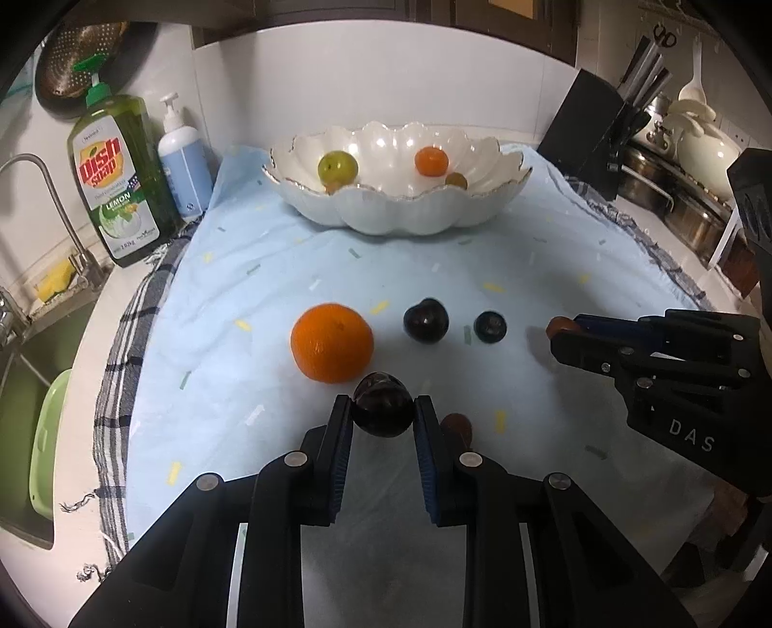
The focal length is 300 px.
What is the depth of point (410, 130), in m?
0.36
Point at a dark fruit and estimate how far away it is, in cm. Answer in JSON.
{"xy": [424, 321], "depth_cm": 17.6}
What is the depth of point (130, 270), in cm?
26.9
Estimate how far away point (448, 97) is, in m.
0.37
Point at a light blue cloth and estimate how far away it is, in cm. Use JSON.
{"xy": [223, 397], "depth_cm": 15.7}
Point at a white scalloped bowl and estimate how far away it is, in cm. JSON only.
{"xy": [390, 199], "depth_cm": 19.3}
